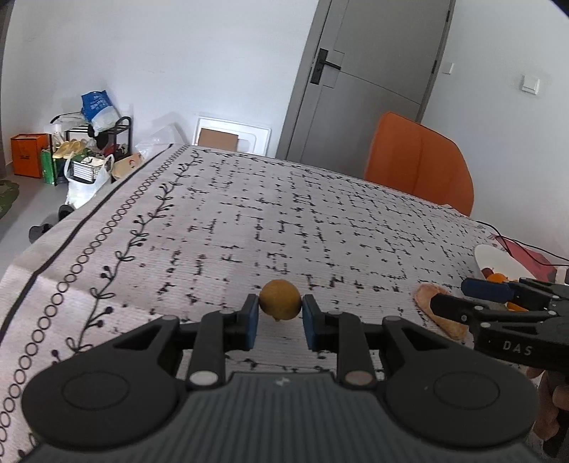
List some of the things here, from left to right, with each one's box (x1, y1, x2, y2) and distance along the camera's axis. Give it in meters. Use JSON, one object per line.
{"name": "black metal rack", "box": [49, 114, 133, 184], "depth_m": 1.381}
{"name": "white plastic bag", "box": [64, 155, 114, 209], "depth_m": 1.186}
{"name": "cardboard box", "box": [112, 153, 143, 180], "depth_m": 1.321}
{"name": "white plastic bag", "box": [135, 124, 185, 162], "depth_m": 1.321}
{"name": "cardboard box", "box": [198, 129, 238, 151], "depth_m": 1.500}
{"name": "brown oval object", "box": [259, 280, 302, 321], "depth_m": 0.142}
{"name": "gray door", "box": [287, 0, 450, 178], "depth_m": 1.283}
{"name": "orange chair", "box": [364, 113, 474, 216], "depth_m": 0.707}
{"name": "brown oval object", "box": [414, 283, 468, 340], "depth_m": 0.225}
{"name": "white light switch", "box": [441, 62, 454, 74], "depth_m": 1.180}
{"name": "white plate", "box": [474, 244, 535, 280], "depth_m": 0.298}
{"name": "orange fruit", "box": [486, 273, 508, 283], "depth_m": 0.246}

